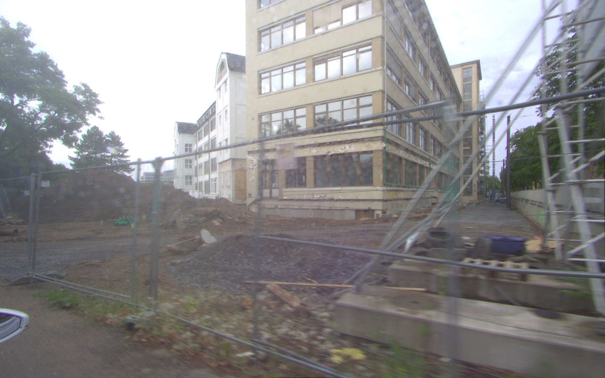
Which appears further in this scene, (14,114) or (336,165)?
(336,165)

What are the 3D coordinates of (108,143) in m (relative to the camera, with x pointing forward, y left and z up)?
(72.54, 45.47, 11.66)

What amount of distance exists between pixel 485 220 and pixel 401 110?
808 inches

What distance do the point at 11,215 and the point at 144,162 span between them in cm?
1986

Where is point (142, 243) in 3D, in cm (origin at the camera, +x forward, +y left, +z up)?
(1048, 542, -158)

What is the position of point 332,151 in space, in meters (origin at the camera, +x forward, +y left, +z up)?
(24.67, -2.39, 3.36)

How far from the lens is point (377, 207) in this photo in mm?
22777

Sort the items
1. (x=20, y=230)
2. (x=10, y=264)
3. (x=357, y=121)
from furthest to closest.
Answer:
(x=20, y=230) > (x=10, y=264) > (x=357, y=121)

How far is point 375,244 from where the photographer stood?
31.7 ft

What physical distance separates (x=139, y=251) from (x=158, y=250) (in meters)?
1.15

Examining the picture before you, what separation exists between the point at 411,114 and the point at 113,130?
88240mm

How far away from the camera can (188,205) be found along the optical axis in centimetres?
1853

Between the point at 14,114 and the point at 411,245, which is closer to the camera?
the point at 411,245

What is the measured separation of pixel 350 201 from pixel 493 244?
1911 centimetres

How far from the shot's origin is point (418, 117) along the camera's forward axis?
6.58ft

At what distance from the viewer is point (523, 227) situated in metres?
15.5

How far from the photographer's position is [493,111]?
1.80 m

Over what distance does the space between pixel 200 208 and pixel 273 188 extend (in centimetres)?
1348

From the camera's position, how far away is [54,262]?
7.46 metres

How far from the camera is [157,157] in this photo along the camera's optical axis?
13.0 ft

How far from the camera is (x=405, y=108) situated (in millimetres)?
2056

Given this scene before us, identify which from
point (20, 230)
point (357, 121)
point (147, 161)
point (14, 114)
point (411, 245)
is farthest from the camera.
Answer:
point (14, 114)
